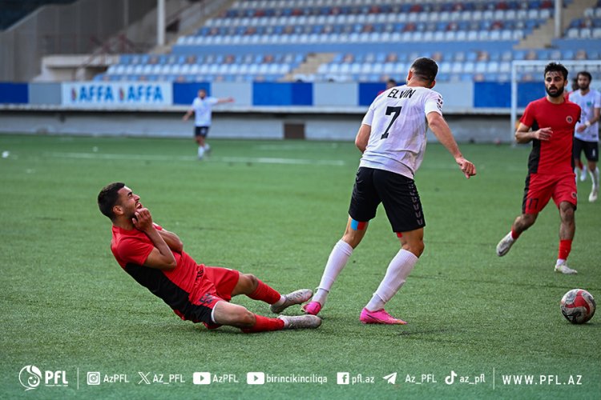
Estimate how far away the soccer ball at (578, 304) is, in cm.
1296.9
